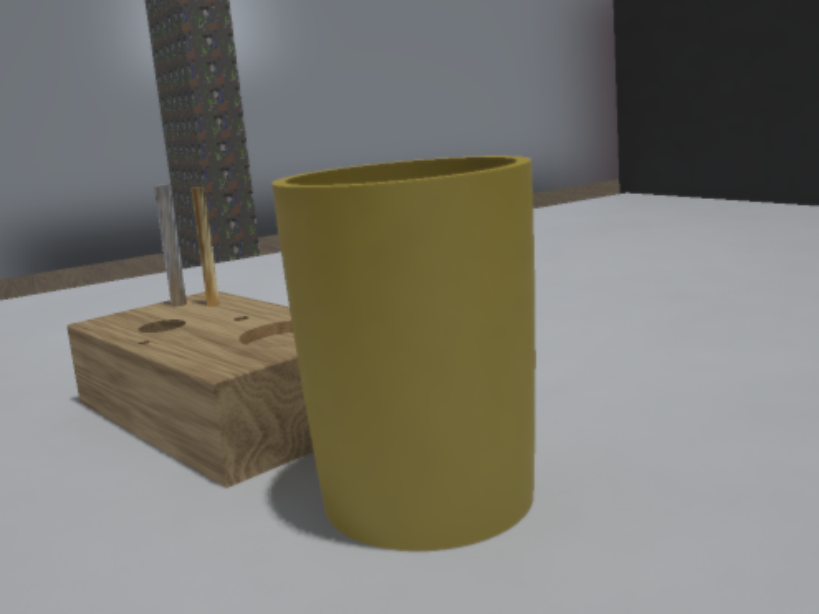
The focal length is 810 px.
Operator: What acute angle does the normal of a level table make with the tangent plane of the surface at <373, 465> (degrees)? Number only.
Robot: 4
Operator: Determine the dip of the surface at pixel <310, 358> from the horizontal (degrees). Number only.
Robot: 87
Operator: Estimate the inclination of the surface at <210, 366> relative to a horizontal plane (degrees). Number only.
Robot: 0
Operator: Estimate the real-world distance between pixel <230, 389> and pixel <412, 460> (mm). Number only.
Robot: 70
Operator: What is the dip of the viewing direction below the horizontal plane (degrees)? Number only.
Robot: 14
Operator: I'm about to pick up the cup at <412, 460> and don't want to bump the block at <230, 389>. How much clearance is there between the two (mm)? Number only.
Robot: 18
